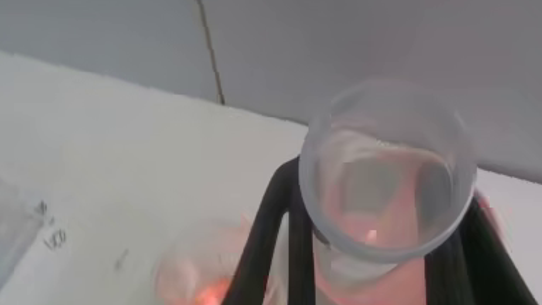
Prompt: From this vantage point, how far off is pixel (304, 62)? I need it in cm. Just the number.
Response: 41.7

Prompt: What depth does the camera see pixel (193, 290) at? I need it in cm. Just the number.
Response: 39.2

Prompt: what is the distance from camera to pixel (514, 232) minus the distance to pixel (501, 50)
I need it in cm. Just the number.
Response: 6.2

Prompt: What's the straight distance from pixel (9, 182) over to pixel (304, 62)? I need it in cm. Just the number.
Response: 30.4

Prompt: Determine whether pixel (296, 43) is positioned at a distance of less than 80 centimetres from the camera. (yes/no)
Response: Yes

Prompt: Tell me the distance from the viewpoint to pixel (9, 182). I need it in cm. Just the number.
Response: 46.8

Prompt: Say the depth of pixel (214, 13). I need it in cm. Just the number.
Response: 41.2

